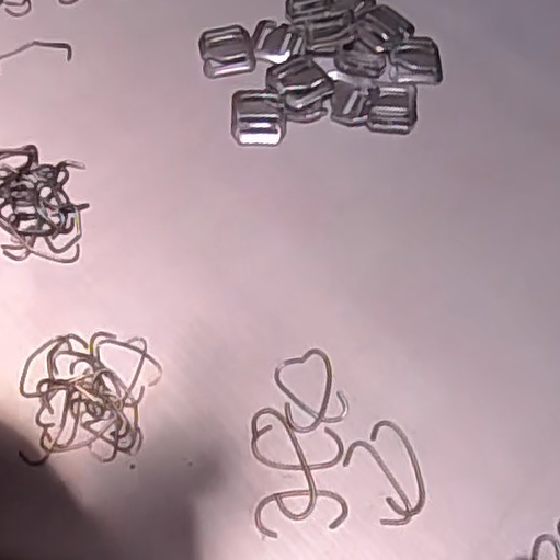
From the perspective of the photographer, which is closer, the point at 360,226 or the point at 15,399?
the point at 15,399

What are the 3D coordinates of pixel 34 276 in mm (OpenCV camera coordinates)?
(-124, -2, 357)

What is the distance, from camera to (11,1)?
0.421 meters

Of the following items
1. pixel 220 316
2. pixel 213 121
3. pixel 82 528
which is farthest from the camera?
pixel 213 121

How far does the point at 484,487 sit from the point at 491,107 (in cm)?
21.0

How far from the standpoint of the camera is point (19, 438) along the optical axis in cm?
32.4

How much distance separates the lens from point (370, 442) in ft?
1.111

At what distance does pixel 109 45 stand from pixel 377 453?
0.276 meters

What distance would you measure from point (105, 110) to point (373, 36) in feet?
0.541

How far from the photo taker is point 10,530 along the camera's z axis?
1.008 feet

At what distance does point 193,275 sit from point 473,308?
0.145 m

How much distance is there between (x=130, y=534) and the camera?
1.037 feet

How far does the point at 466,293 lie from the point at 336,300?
6.9 cm

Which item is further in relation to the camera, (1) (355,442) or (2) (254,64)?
(2) (254,64)

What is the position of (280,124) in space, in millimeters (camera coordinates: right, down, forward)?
(0, -88, 398)

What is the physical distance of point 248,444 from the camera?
335mm

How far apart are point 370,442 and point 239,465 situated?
6.1 cm

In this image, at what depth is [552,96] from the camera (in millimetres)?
423

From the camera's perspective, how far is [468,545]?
326mm

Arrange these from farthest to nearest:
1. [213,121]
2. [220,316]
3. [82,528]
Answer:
[213,121] → [220,316] → [82,528]

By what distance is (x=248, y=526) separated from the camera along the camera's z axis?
1.057 ft

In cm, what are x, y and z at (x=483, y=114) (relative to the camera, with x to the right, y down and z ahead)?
(11.8, -9.7, 41.3)
